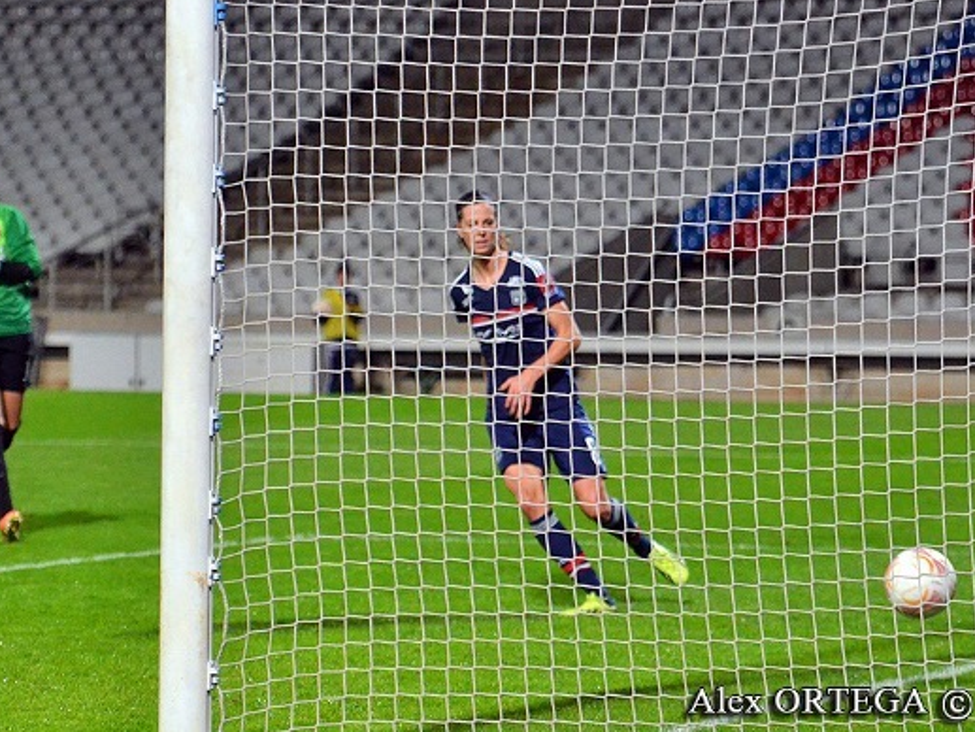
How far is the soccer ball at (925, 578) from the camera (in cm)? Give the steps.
Edge pixels: (883, 582), (956, 582)
Real size ≈ 24.9 cm
Size in the image = 956 - 883 = 73 px
Focal length ≈ 3610 px
Depth = focal length · real size / size in the image = 3610 · 24.9 / 73 = 1231.4 cm
